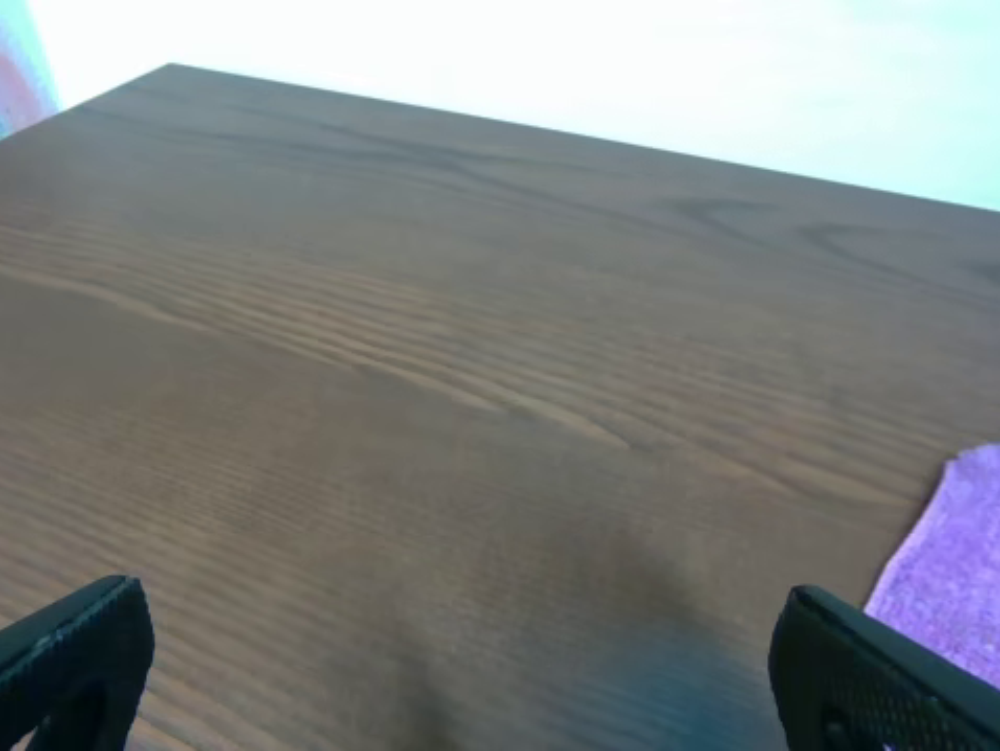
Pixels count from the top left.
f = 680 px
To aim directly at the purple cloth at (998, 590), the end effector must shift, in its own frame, down.
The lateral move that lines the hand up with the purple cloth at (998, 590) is 21.3 cm right.
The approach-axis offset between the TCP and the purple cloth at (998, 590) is 13.0 cm.
